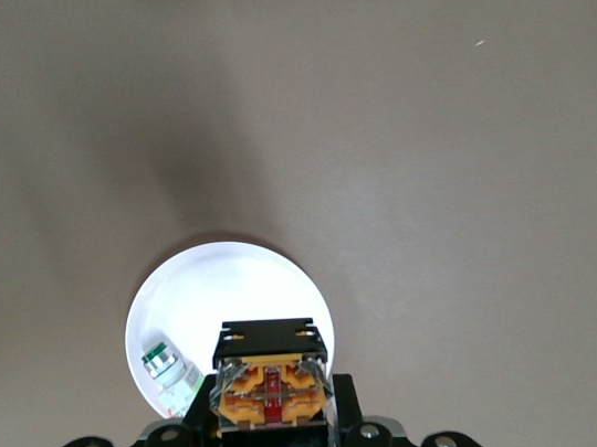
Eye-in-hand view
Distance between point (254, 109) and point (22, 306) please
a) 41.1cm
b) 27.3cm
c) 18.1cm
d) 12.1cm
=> b
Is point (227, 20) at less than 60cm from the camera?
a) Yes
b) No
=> a
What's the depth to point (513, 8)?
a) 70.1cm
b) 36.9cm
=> b
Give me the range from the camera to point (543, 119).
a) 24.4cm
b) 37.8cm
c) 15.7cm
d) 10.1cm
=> b
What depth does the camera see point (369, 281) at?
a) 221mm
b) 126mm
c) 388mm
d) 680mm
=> c
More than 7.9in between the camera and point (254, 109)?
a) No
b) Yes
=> b
